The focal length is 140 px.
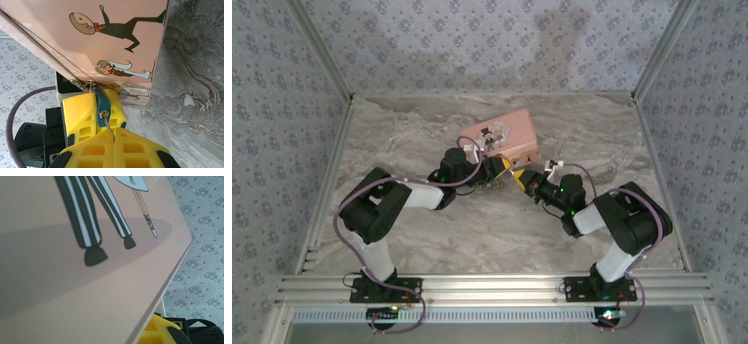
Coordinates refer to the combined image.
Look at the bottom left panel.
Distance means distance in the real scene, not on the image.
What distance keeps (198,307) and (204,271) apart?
0.157m

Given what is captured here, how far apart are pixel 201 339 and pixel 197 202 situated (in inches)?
21.82

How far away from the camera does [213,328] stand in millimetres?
211

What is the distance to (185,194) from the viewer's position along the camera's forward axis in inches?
22.69

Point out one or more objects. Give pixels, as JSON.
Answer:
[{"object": "box lid", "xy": [86, 268]}]

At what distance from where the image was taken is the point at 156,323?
0.064m

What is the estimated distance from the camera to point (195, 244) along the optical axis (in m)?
0.580

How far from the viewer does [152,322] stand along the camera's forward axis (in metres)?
0.066

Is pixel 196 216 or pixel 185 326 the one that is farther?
pixel 196 216

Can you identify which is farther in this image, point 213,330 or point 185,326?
point 213,330

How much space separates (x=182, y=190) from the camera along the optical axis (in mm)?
578

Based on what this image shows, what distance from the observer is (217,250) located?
1.828 feet

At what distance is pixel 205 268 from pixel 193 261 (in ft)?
0.183

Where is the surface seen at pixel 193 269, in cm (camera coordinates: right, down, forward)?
(34.4, 4.2, 58.9)

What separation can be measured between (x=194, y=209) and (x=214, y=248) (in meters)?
0.182

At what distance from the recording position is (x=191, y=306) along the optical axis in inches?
23.59

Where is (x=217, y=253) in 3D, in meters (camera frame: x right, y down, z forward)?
(0.427, -0.029, 0.558)

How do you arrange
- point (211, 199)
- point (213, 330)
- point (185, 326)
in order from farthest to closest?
point (211, 199), point (213, 330), point (185, 326)
